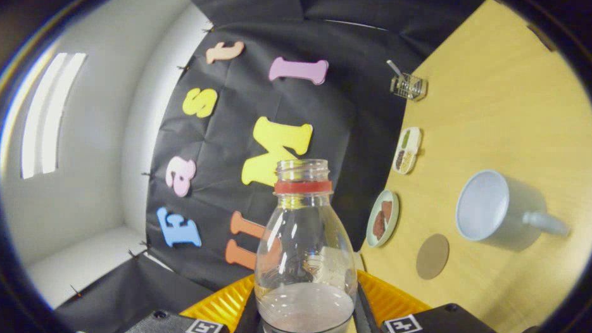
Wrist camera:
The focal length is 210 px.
the bottle near (305,264)/the coaster near (433,256) farther from lens	The coaster
3D distance between the coaster near (433,256) and the bottle near (305,264)	31.5 centimetres
the surface at (255,254) camera range	90.4 centimetres
the surface at (262,188) distance from lens	91.1 centimetres
viewer distance to the surface at (351,146)	81.5 centimetres
distance camera to the surface at (398,277)	34.0 centimetres
camera range to the surface at (371,249)	57.3 centimetres
distance between the surface at (255,254) and the surface at (148,237)	89.5 centimetres
